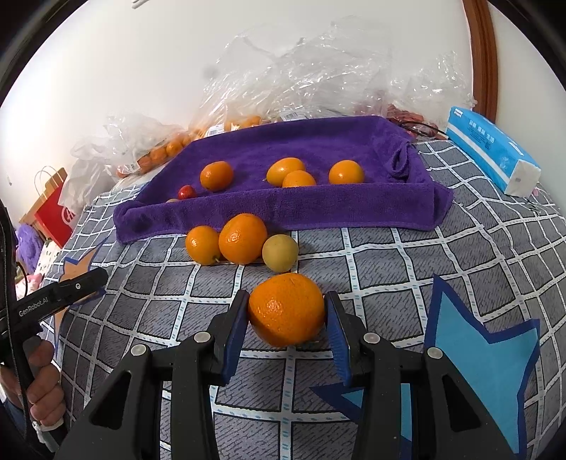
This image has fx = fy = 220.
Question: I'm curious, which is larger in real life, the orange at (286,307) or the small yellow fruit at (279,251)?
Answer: The orange

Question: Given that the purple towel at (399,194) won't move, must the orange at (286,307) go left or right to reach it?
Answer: Right

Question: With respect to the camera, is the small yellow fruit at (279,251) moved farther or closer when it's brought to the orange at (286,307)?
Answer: Closer

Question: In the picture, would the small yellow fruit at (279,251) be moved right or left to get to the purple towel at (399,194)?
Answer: Right

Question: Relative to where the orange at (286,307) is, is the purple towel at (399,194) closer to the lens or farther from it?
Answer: Farther

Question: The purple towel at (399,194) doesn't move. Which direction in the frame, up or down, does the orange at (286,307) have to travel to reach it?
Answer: Up

